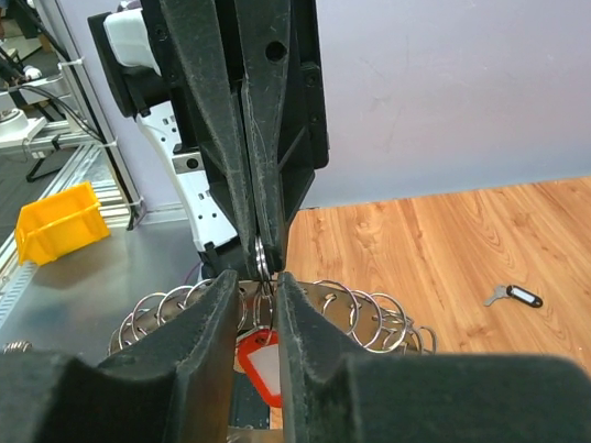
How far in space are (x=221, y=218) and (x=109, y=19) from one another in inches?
10.27

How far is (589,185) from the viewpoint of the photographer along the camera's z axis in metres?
0.81

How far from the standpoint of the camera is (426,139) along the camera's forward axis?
0.84 m

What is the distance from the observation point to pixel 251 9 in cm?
15.7

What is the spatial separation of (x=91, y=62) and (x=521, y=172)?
2.764 feet

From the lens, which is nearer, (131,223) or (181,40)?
(181,40)

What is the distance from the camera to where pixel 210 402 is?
3.43 inches

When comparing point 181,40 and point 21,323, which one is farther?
point 21,323

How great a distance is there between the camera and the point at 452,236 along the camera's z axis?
74.3 centimetres

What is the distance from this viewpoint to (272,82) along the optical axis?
0.16 metres

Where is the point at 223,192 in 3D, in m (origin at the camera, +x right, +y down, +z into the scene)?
(-0.033, -0.013, 0.198)

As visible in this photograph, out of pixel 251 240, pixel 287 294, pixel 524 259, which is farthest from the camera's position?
pixel 524 259

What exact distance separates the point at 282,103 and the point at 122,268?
2.328 feet

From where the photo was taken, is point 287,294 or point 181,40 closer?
point 287,294

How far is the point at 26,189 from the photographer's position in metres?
2.83

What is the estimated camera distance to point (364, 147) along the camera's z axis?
848mm

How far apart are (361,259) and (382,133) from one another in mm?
261

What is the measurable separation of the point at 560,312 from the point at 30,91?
0.91 metres

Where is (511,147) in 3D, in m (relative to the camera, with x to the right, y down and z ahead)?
(0.420, -0.144, 0.853)

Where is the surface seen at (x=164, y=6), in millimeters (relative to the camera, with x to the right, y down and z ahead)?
(-49, -80, 156)

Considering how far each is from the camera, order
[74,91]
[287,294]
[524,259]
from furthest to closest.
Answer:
[74,91]
[524,259]
[287,294]

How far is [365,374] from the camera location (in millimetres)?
33

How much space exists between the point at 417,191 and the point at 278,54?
0.79 metres
